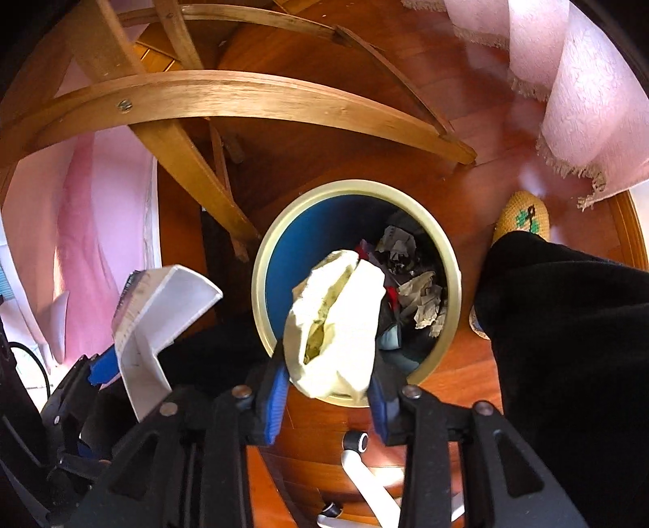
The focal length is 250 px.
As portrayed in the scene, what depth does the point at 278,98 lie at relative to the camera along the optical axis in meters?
0.143

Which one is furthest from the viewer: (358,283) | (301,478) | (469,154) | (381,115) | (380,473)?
(301,478)

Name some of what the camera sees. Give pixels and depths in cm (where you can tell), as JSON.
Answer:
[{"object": "round bin", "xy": [357, 188], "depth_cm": 24.6}, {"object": "yellow knitted slipper", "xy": [523, 219]}, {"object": "crumpled cream paper wad", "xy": [336, 320], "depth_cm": 10.0}]

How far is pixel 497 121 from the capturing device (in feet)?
1.029

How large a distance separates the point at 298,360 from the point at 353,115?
205 millimetres

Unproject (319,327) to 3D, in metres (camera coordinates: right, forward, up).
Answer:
(-0.002, 0.106, -0.021)

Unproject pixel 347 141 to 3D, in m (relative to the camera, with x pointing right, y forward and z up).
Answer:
(0.046, 0.461, 0.286)

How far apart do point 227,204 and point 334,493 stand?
2.394ft

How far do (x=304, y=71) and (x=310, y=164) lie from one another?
315 millimetres

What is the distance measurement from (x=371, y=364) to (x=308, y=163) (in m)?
0.504

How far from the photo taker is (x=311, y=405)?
51.7 centimetres

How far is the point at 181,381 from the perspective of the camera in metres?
0.323

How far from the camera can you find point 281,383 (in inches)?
3.48

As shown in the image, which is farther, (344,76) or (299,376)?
(344,76)

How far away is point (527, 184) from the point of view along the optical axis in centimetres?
30.4

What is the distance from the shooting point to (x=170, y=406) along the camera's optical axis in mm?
65

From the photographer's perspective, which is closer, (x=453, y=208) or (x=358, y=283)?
(x=358, y=283)

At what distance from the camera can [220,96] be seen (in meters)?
0.120
